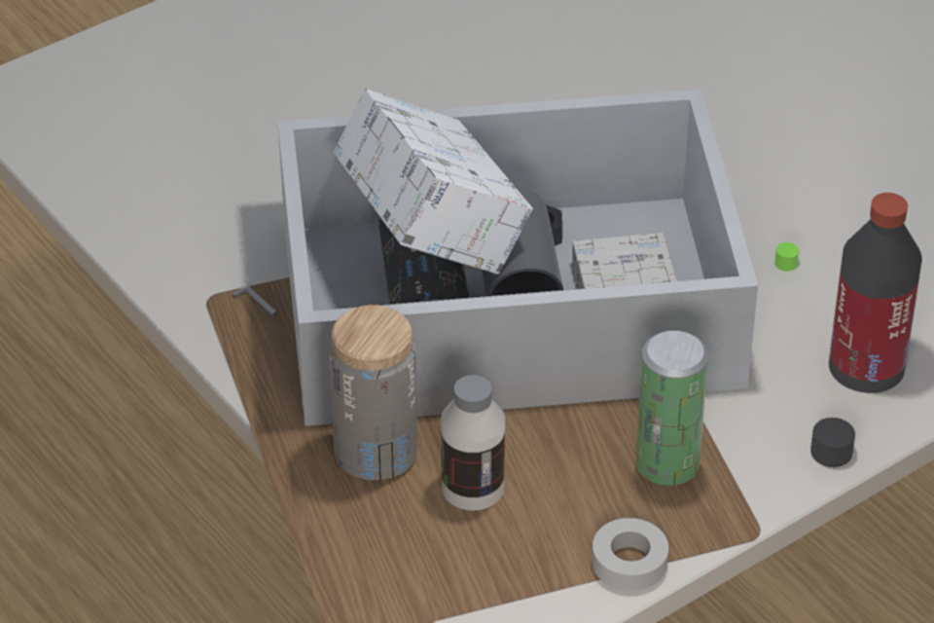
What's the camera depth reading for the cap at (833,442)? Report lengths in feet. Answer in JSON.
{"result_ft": 7.3}
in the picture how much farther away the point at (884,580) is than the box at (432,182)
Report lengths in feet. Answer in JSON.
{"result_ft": 3.1}
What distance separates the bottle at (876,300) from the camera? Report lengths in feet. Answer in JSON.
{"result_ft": 7.3}
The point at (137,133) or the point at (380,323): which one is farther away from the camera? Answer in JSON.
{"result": "point at (137,133)"}
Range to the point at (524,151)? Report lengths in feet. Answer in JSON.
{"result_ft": 7.9}
